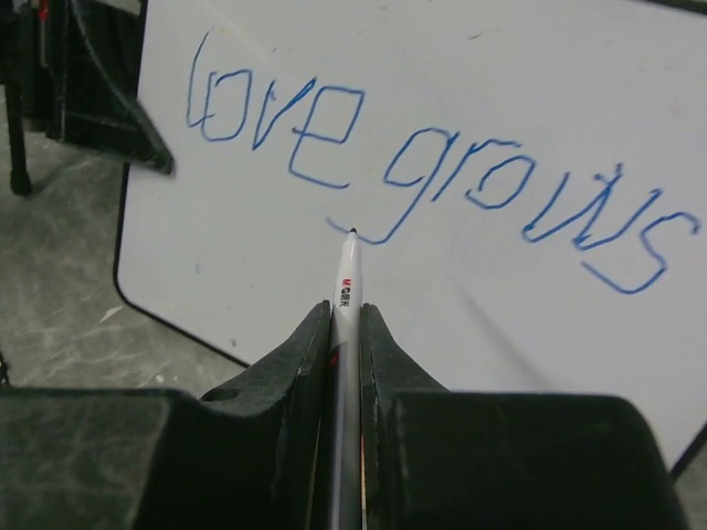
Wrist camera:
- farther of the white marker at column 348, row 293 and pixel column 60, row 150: pixel column 60, row 150
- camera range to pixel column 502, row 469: 0.03 m
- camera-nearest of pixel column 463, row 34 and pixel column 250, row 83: pixel column 463, row 34
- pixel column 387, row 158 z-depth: 0.27 m
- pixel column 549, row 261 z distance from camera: 0.25 m
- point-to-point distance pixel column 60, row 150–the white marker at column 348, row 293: 0.50 m
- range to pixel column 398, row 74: 0.25 m
